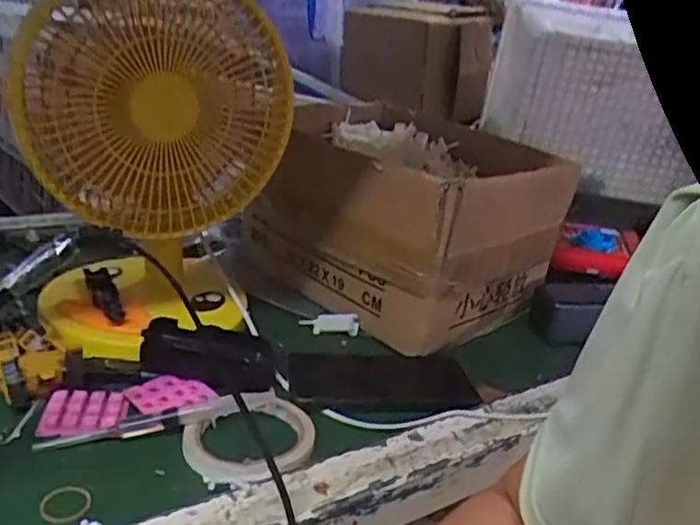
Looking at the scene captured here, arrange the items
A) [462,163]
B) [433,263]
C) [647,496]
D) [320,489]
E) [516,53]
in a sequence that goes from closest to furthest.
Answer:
[647,496] < [320,489] < [433,263] < [462,163] < [516,53]

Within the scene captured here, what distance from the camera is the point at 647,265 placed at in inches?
10.92

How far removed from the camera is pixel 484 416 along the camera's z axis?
21.85 inches

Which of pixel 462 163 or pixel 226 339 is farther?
pixel 462 163

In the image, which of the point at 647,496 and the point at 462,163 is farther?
the point at 462,163

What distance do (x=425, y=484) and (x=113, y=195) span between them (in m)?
0.328

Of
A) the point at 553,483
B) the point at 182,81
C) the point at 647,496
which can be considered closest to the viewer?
the point at 647,496

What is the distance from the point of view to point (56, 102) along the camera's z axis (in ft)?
1.675

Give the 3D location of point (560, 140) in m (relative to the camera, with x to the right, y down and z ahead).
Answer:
(0.383, -0.222, 1.226)

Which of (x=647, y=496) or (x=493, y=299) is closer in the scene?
(x=647, y=496)

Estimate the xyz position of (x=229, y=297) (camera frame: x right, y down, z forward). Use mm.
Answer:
(-120, 34, 670)

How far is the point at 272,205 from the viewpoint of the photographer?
0.786m

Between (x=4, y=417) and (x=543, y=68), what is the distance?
1008 millimetres

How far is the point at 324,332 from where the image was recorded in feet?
2.223

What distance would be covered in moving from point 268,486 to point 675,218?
1.019ft

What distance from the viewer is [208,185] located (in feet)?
2.026

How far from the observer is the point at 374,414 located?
566mm

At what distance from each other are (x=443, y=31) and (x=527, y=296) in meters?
0.797

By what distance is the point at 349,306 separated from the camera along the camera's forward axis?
2.264 feet

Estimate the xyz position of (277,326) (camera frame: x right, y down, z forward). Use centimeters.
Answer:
(-7.3, 6.5, 68.2)

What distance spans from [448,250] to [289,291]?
19.0 cm

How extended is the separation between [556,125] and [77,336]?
0.933 meters

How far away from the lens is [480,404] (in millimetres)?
572
